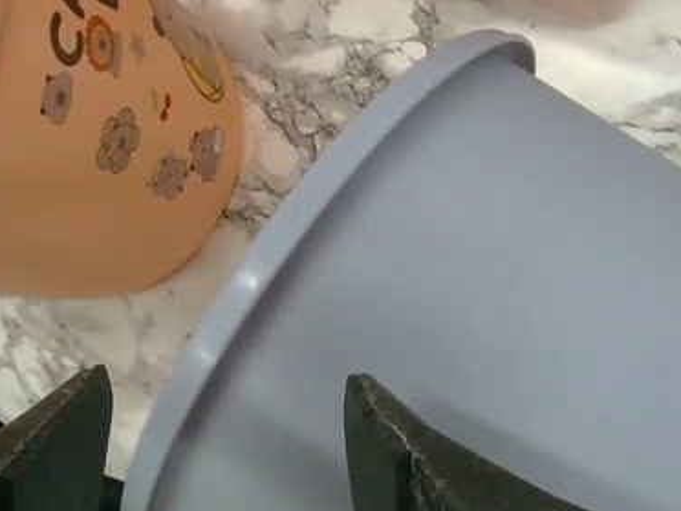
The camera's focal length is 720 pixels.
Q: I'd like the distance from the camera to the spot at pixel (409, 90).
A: Approximately 17.2 cm.
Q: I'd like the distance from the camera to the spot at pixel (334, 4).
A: Approximately 46.3 cm.
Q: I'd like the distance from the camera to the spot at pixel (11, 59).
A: Approximately 26.1 cm.
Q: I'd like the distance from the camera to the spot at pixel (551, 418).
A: Approximately 15.6 cm.
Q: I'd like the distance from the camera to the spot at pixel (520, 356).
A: Approximately 15.9 cm.
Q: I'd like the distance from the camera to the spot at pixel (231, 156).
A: Approximately 44.2 cm.
